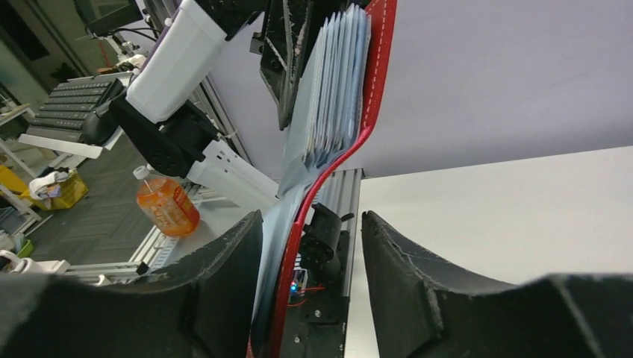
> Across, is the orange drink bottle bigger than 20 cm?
No
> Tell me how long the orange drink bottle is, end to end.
Roughly 20 cm
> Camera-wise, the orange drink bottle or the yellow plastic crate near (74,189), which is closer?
The orange drink bottle
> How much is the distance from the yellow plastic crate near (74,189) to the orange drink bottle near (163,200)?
Roughly 286 cm
